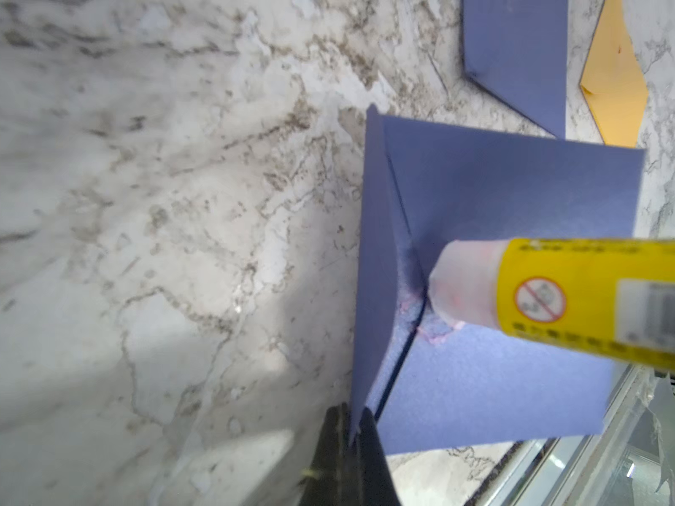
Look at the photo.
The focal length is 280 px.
Operator: teleop check: sideways distance from claw to the blue envelope at [503, 385]?
Robot: 6.5 cm right
Operator: How far ahead of your fingertips is the blue envelope at [503, 385], counting only the way the gripper faces?
Robot: About 1.9 cm
